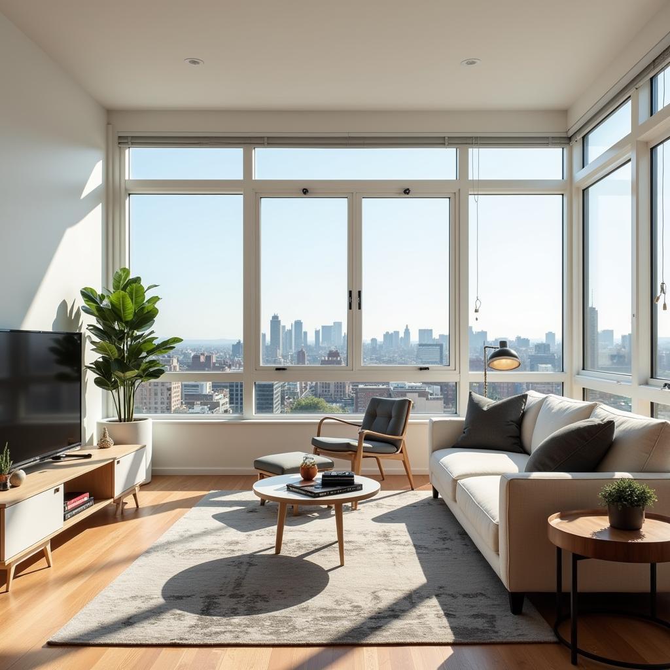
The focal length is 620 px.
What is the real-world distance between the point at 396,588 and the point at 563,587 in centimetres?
78

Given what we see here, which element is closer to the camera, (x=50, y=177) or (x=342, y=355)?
(x=50, y=177)

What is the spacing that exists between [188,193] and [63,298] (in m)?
1.74

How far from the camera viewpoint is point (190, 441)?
5.85 meters

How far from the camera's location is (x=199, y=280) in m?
6.02

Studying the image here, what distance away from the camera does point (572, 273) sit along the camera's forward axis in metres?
5.86

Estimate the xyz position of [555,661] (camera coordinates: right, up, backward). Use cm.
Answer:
(85, -126, -240)

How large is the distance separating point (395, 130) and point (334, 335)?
2059mm

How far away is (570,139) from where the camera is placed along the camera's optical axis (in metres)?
5.86

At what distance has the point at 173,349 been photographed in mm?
5461

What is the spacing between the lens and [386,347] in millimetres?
6047

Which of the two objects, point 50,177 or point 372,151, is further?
point 372,151

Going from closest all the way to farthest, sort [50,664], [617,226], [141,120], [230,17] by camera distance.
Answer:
[50,664] < [230,17] < [617,226] < [141,120]

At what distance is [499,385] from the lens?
6.02 meters

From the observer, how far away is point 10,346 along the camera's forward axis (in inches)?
145

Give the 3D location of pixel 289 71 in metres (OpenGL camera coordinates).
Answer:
(-0.37, 2.13, -5.00)

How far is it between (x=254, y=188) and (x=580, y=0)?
3.19m

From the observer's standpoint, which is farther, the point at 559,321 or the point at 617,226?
the point at 559,321

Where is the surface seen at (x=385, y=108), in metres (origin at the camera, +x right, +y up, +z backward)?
(0.47, 2.14, -5.84)

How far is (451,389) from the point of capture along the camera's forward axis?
238 inches

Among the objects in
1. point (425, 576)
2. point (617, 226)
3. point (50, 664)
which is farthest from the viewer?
point (617, 226)

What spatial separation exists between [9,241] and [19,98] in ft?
3.30

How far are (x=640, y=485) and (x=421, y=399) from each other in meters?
3.63
